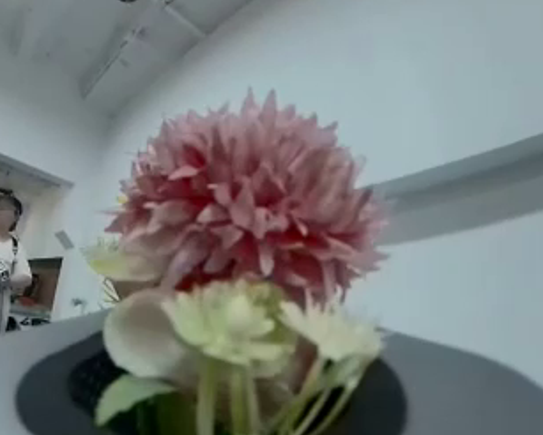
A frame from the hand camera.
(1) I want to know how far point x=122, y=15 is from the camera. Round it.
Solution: The depth is 1.6 meters.
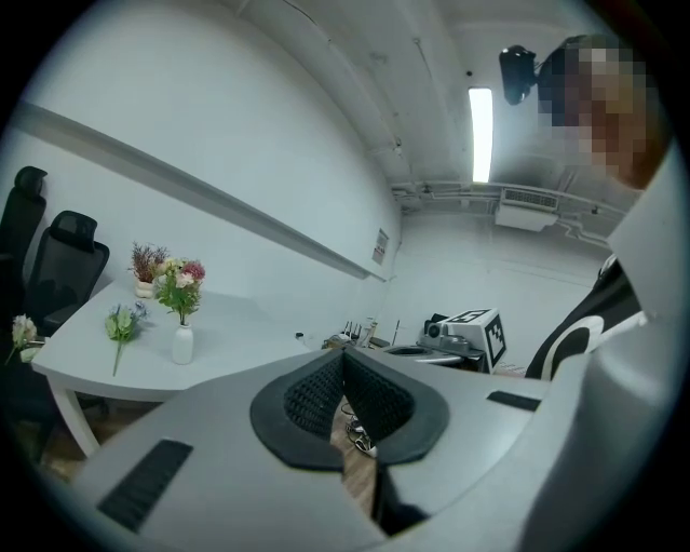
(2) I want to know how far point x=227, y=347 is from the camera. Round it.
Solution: The depth is 0.5 meters.
